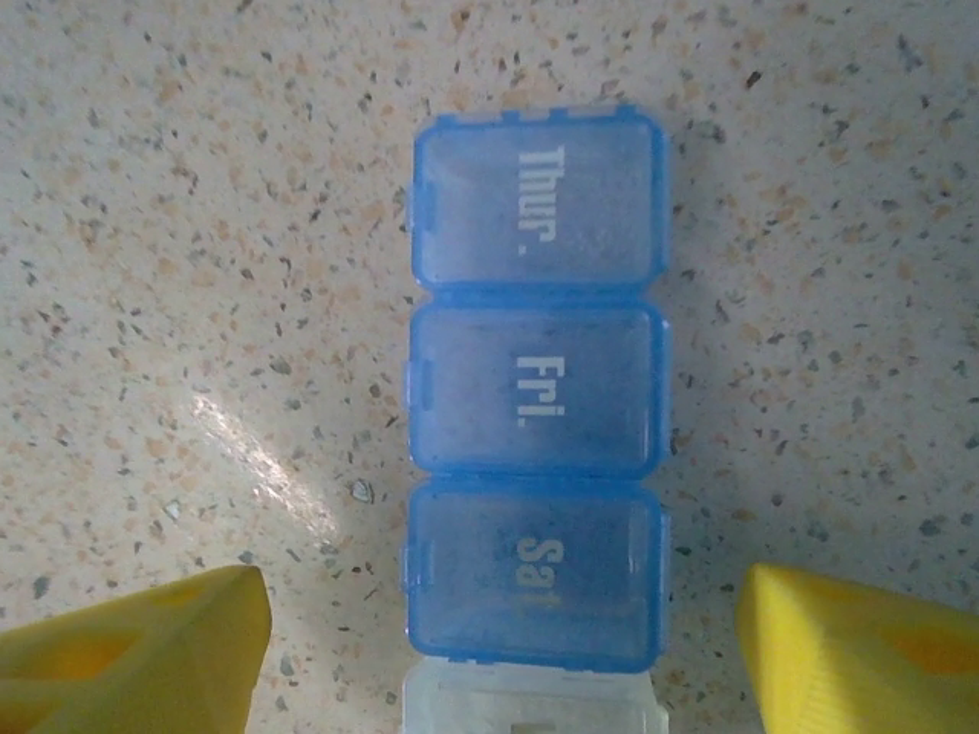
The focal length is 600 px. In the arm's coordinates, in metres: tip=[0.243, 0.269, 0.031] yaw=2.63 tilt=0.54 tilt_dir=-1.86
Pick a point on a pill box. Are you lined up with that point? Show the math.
Pill box: at (536, 413)
Spot straight below the gripper: (502, 592)
Offset right in the picture ≈ 0.006 m
Offset up in the picture ≈ 0.028 m
Picture right, in the arm's axes = (cos(yaw), sin(yaw)) = (cos(2.63), sin(2.63)) = (-0.872, 0.490)
Picture up, in the arm's axes = (-sin(yaw), cos(yaw)) = (-0.490, -0.872)
Move = offset right · picture right + offset up · picture up = 0.006 · (-0.872, 0.490) + 0.028 · (-0.490, -0.872) = (-0.019, -0.021) m
Goal = tip + move = (0.243, 0.269) + (-0.019, -0.021) = (0.224, 0.248) m
Distance to move = √((-0.019)² + (-0.021)²) = 0.028 m
Lined up (within 0.02 m)? 0.028 ≥ 0.02, so no
